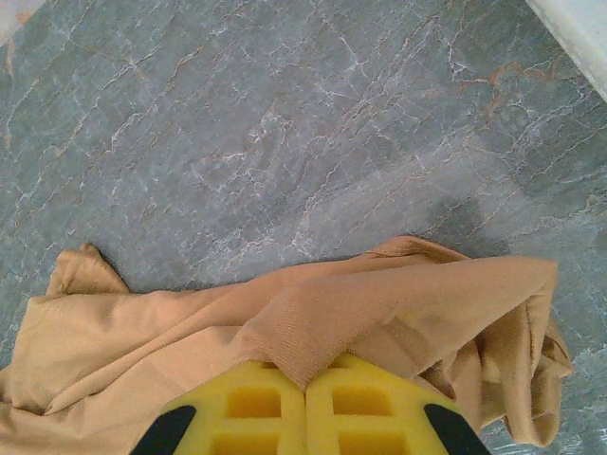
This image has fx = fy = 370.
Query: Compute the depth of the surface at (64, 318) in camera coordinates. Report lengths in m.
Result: 0.275 m.
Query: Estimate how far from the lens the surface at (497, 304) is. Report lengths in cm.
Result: 12.5 cm.
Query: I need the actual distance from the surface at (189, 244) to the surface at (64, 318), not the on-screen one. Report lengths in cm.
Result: 10.9 cm.
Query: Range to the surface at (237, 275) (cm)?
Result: 26.5 cm.
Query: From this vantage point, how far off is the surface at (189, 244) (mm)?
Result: 279 mm.
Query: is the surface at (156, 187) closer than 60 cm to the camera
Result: Yes.
